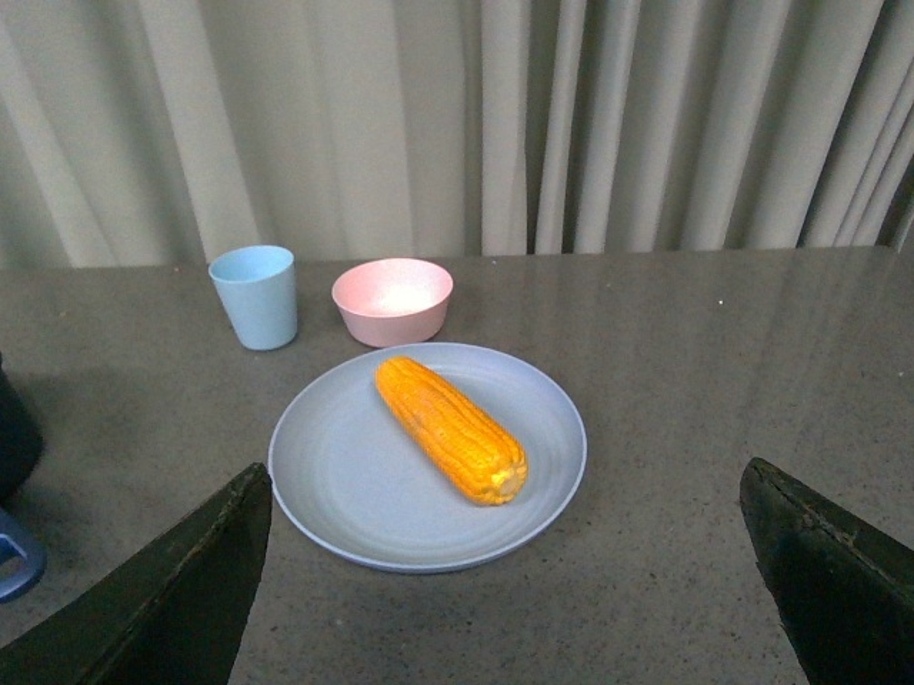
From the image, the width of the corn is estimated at 5 cm.
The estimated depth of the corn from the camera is 39 cm.
